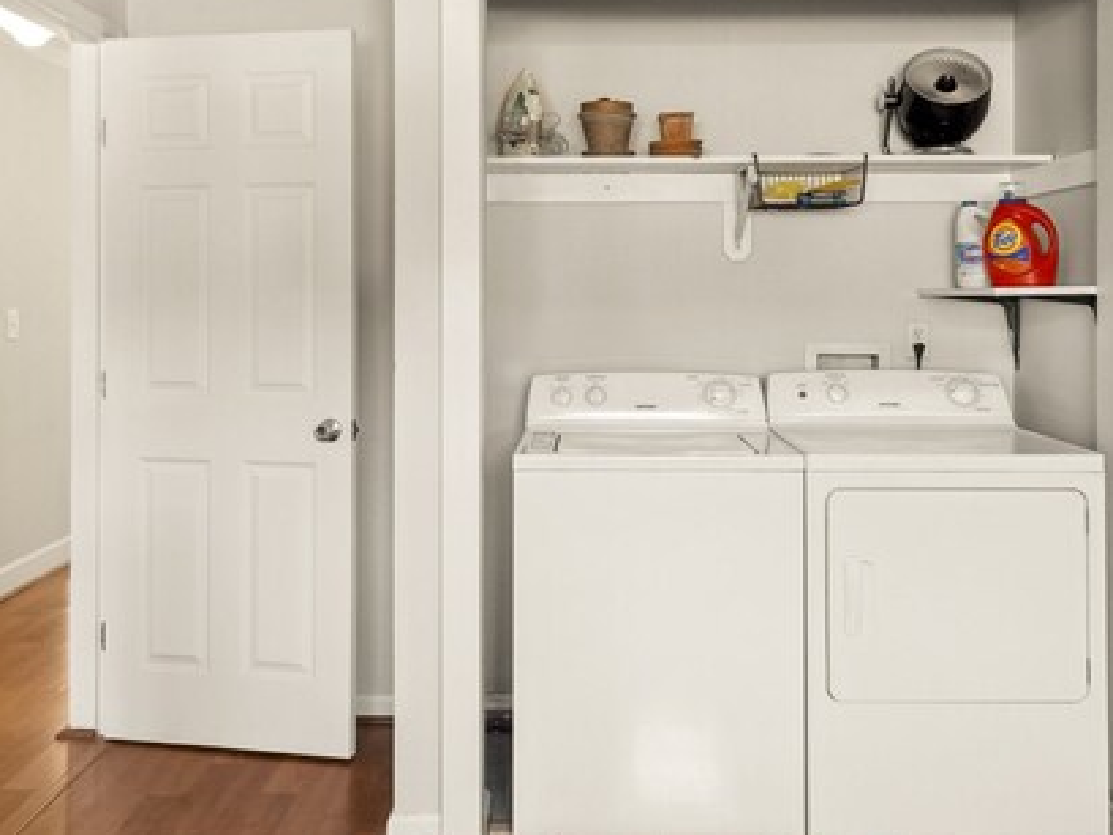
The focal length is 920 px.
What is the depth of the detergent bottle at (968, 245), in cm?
251.8
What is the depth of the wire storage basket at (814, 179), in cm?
247.1
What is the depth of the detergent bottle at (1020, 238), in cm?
237.5
